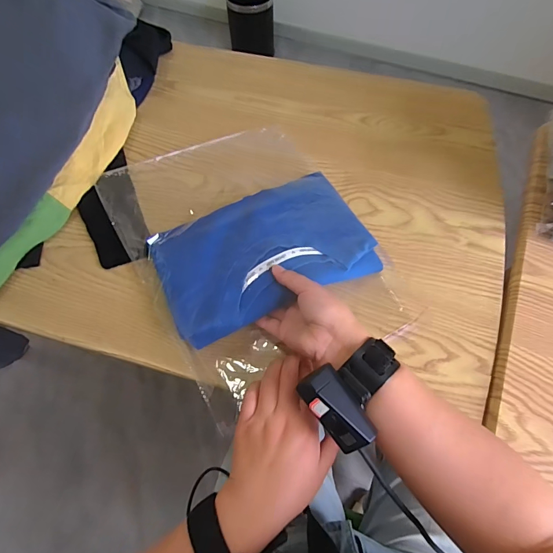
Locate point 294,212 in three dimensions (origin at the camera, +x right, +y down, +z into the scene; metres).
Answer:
(0.022, -0.078, 0.449)

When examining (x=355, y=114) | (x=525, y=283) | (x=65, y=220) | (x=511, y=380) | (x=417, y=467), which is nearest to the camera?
(x=417, y=467)

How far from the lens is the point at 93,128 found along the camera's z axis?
1.772 ft

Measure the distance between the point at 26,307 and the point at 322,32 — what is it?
221.0 centimetres

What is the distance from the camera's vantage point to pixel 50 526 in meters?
0.944

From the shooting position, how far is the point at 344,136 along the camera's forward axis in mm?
583

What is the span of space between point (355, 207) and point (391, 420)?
0.994ft

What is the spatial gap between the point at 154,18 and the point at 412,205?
8.321 ft

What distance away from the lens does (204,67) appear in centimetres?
69.5

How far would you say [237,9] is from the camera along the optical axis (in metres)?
1.864

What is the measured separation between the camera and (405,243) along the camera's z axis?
0.485m

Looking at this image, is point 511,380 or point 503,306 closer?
point 511,380

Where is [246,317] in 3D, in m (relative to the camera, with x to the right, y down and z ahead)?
(-0.031, 0.043, 0.390)

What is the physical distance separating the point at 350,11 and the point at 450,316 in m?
2.101

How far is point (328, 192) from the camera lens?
0.471 meters

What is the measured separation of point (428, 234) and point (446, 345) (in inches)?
6.07

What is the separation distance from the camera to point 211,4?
2187 millimetres

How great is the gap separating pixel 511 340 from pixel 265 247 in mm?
296

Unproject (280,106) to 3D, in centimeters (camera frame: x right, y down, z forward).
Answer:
(0.7, -28.9, 63.4)

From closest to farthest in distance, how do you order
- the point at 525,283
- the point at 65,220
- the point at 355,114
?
the point at 525,283, the point at 65,220, the point at 355,114

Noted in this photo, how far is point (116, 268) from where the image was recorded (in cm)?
47.5

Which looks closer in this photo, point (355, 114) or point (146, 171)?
point (146, 171)

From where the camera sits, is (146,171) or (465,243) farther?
(146,171)
